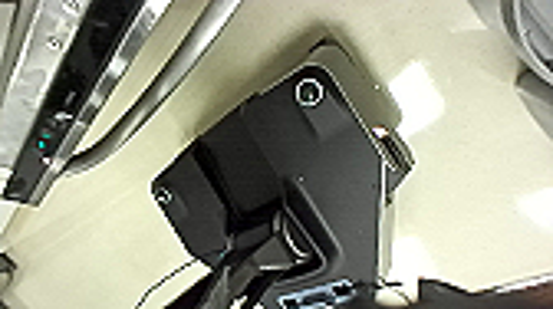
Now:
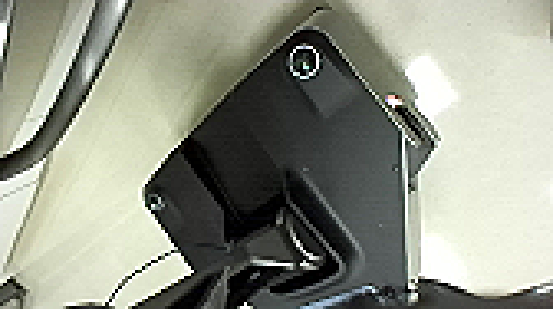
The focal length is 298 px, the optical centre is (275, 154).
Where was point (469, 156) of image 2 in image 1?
[440, 176]
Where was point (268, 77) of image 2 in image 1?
[277, 100]
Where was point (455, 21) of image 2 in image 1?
[438, 62]
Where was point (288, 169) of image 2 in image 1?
[286, 178]
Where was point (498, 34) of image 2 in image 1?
[472, 77]
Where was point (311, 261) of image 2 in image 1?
[300, 257]
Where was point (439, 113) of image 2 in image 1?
[416, 134]
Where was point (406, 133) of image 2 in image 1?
[387, 159]
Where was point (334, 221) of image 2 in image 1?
[321, 226]
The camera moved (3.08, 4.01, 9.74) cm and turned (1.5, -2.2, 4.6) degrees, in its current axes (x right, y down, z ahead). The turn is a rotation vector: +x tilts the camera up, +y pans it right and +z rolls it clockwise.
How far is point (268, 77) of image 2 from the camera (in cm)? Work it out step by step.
Match in image 1: (277, 100)
Lens distortion: small
Without the rotation = (277, 100) rotated by (-1.5, 2.2, -4.6) degrees = (284, 108)
Shift in y = 108 - 77 = 31 px
Pixels from centre = 108 - 154 = -46 px
Depth = (focal length * move down - pixels from centre * move ahead) / shift = (298 * 4.01 - (-46) * 9.74) / 31 = (1194.98 - (-448.04)) / 31 = 1643.02 / 31 = 53.0 cm
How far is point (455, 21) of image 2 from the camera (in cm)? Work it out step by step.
Match in image 1: (438, 62)
Lens distortion: small
Without the rotation = (438, 62) rotated by (-1.5, 2.2, -4.6) degrees = (444, 55)
Shift in y = 55 - 21 = 34 px
Pixels from centre = 55 - 154 = -99 px
Depth = (focal length * move down - pixels from centre * move ahead) / shift = (298 * 4.01 - (-99) * 9.74) / 34 = (1194.98 - (-964.26)) / 34 = 2159.24 / 34 = 63.5 cm
